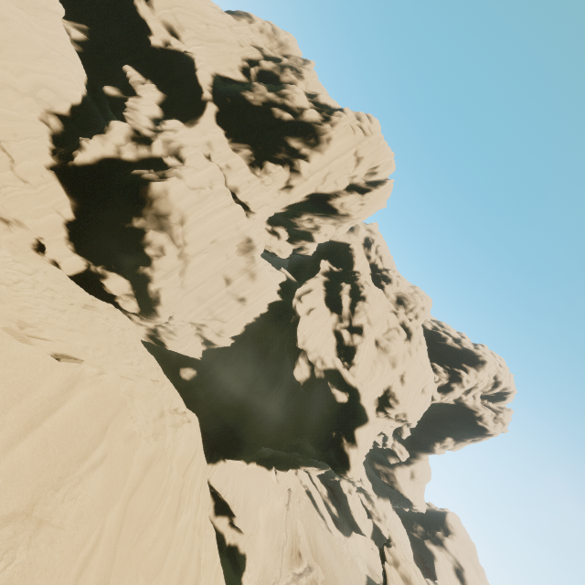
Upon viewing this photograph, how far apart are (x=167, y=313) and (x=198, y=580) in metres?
21.4

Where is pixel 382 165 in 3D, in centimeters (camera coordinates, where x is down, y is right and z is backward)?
(-1574, 1120, -3638)

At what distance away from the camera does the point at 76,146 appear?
2427 cm

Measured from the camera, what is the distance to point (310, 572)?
42.3 meters

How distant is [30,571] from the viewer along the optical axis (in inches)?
118

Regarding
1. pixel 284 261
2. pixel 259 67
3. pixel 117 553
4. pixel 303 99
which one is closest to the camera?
pixel 117 553

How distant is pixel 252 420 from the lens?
32.5 meters

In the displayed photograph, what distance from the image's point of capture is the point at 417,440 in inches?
2680

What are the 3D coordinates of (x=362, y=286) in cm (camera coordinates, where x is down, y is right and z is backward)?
(-95, 1118, -4675)

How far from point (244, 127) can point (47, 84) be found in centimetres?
1660

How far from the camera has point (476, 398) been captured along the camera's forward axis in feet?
202

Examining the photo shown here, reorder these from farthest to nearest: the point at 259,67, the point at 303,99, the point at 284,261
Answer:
the point at 284,261 → the point at 259,67 → the point at 303,99

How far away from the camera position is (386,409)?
40000 mm

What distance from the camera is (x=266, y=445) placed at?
34344 millimetres

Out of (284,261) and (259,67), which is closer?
(259,67)

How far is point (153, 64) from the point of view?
31156 mm

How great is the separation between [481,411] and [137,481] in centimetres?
7018

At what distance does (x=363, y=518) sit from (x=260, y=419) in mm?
43256

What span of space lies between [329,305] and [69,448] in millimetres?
38479

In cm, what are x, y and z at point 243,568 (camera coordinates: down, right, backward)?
(3139, -557, -3331)

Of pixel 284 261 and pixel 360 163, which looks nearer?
pixel 360 163

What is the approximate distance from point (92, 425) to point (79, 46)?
41.4m
